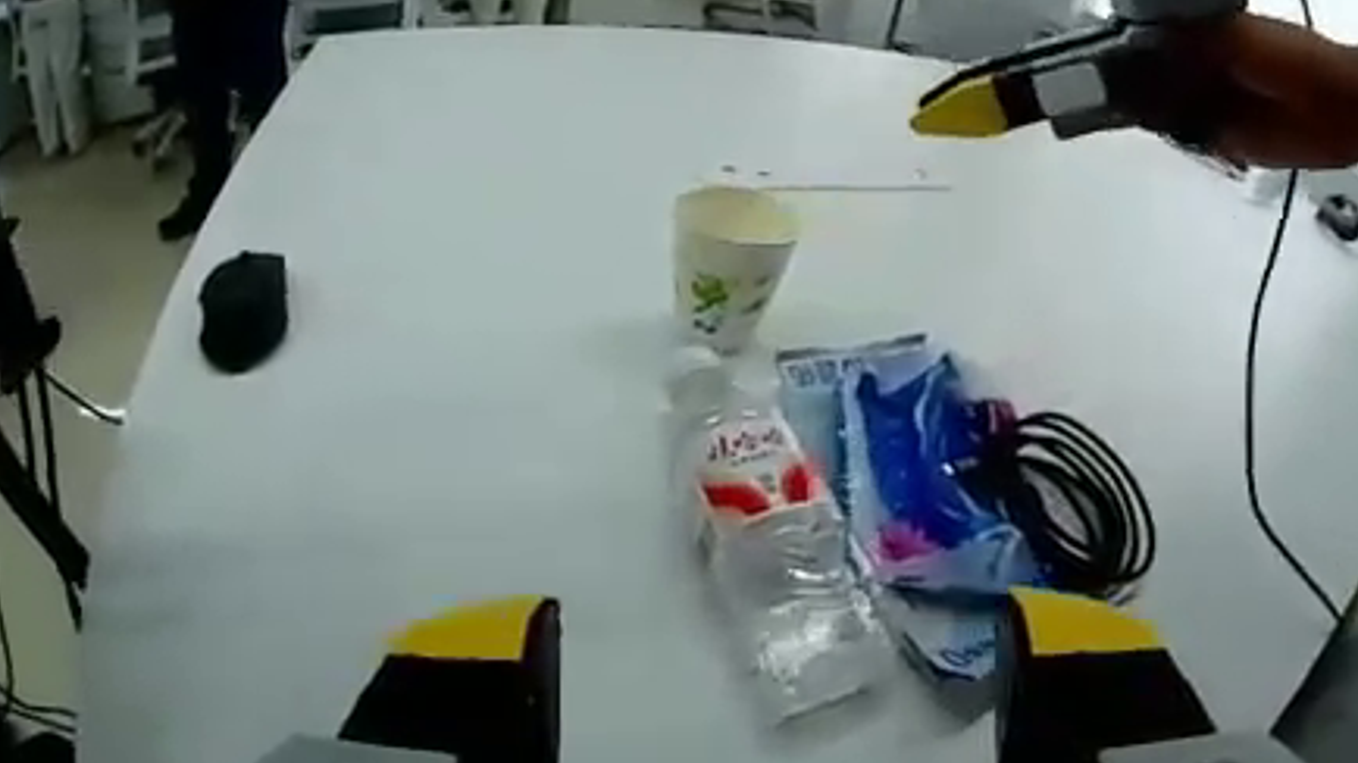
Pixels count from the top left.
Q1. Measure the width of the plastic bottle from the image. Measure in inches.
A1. 2.2

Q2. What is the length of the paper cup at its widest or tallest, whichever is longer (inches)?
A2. 3.7

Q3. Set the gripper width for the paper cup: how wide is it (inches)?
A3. 2.4

